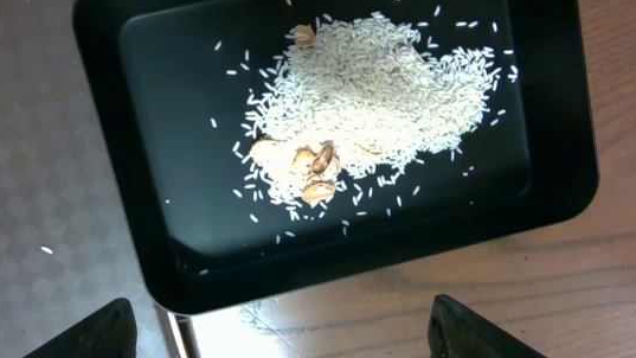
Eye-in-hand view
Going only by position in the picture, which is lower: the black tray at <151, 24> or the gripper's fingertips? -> the gripper's fingertips
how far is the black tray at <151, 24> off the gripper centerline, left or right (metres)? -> 0.077 metres left
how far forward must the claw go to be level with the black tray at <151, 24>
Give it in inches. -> 7.1 inches
